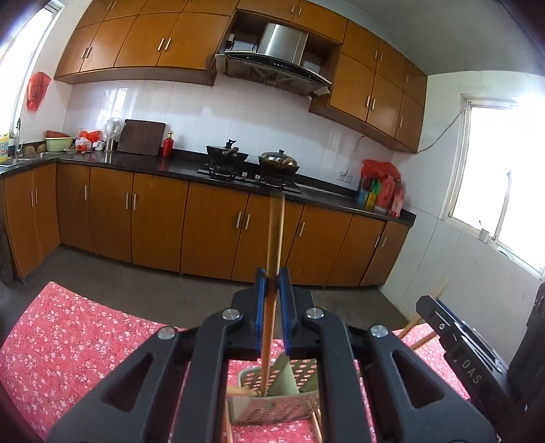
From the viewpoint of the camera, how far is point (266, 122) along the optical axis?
1729mm

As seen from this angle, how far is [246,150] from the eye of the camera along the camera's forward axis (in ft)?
5.83

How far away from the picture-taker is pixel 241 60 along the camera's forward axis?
3.664 feet

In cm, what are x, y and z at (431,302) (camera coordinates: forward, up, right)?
(14.1, -7.4, 14.7)

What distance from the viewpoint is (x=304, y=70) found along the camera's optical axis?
3.925 feet

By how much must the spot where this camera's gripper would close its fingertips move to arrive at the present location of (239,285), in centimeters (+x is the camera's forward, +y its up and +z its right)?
(147.3, -46.1, -25.6)

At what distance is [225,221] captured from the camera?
1358 millimetres

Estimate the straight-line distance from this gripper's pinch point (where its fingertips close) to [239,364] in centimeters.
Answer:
30.9

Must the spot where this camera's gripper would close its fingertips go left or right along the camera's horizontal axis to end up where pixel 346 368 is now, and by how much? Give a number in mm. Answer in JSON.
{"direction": "right", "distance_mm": 23}

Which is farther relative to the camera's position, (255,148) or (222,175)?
(255,148)

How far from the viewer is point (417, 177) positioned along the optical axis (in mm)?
1733

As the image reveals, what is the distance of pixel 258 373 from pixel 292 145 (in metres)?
1.87

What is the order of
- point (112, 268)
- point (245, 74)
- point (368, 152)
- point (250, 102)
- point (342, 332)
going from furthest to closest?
1. point (368, 152)
2. point (250, 102)
3. point (245, 74)
4. point (112, 268)
5. point (342, 332)

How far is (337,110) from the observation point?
1465 mm

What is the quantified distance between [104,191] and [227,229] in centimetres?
93.9

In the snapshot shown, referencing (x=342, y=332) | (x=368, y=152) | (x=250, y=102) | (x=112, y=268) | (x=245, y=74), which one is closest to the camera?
(x=342, y=332)

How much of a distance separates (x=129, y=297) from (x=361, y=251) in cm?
184.3

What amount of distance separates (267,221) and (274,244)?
51.68 inches

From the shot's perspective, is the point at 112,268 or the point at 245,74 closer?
the point at 112,268

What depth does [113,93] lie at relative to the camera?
1.28 m

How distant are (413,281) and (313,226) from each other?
3.883 ft

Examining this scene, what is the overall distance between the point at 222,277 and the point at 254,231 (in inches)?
17.66

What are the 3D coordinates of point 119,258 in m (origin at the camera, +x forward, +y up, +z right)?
(1.278, -0.277, -1.164)

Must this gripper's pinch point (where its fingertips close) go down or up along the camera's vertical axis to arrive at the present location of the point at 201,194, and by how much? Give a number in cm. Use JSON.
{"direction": "up", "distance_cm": 21.2}

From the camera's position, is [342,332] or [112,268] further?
[112,268]

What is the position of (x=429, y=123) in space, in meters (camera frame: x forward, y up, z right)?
(1.543, 1.035, 1.643)

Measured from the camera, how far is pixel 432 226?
4.947 feet
